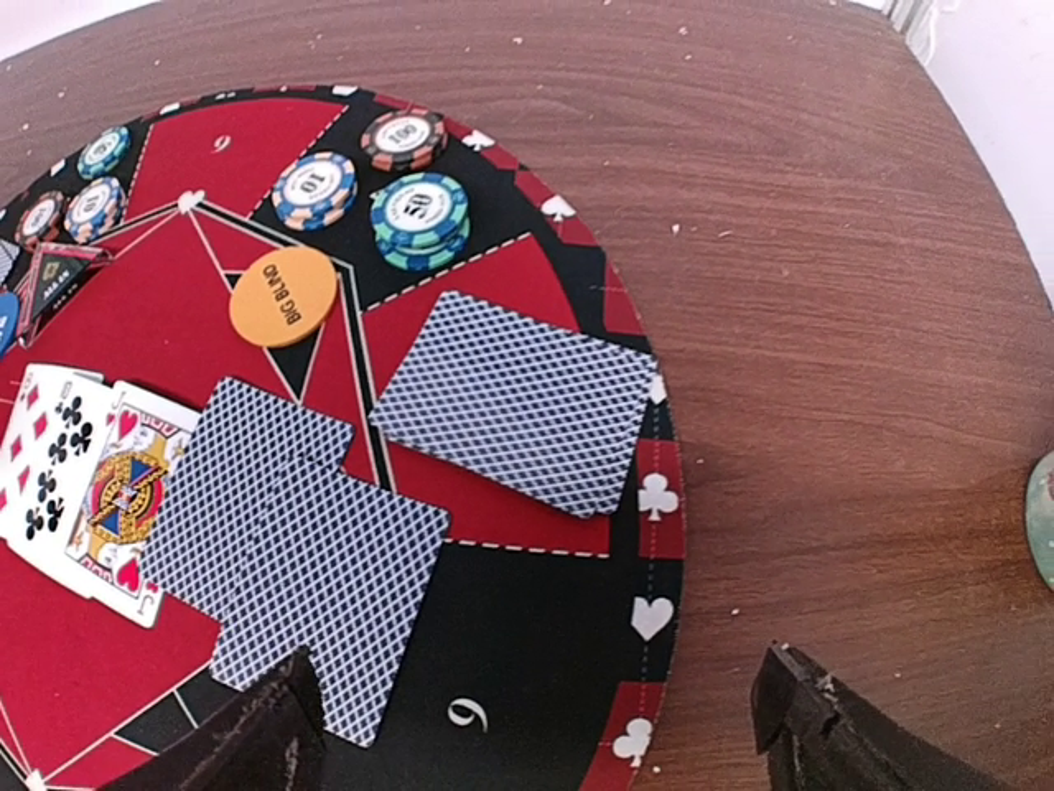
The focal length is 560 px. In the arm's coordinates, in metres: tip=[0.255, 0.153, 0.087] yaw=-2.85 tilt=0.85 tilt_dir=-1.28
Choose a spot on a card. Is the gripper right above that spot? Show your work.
Card: pixel (144, 449)
Going straight down, the gripper lands at: (543, 666)
Offset right in the image ≈ -0.155 m
Offset up in the image ≈ 0.067 m
Image right, in the arm's axes = (cos(yaw), sin(yaw)) = (cos(-2.85), sin(-2.85)) = (-0.958, -0.287)
Image up, in the arm's axes = (-sin(yaw), cos(yaw)) = (0.287, -0.958)
Move = offset right × image right + offset up × image up = -0.155 × (-0.958, -0.287) + 0.067 × (0.287, -0.958) = (0.168, -0.020) m
Target = tip + move = (0.255, 0.153) + (0.168, -0.020) = (0.423, 0.133) m
Distance to move = √(0.168² + (-0.020)²) = 0.169 m
Lined up (within 0.02 m)? 0.169 ≥ 0.02, so no
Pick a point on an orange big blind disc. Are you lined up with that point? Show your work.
Orange big blind disc: pixel (284, 295)
Going straight down, the gripper lands at: (543, 666)
Offset right in the image ≈ -0.104 m
Offset up in the image ≈ 0.136 m
Image right, in the arm's axes = (cos(yaw), sin(yaw)) = (cos(-2.85), sin(-2.85)) = (-0.958, -0.287)
Image up, in the arm's axes = (-sin(yaw), cos(yaw)) = (0.287, -0.958)
Move = offset right × image right + offset up × image up = -0.104 × (-0.958, -0.287) + 0.136 × (0.287, -0.958) = (0.139, -0.100) m
Target = tip + move = (0.255, 0.153) + (0.139, -0.100) = (0.394, 0.053) m
Distance to move = √(0.139² + (-0.100)²) = 0.171 m
Lined up (within 0.02 m)? 0.171 ≥ 0.02, so no
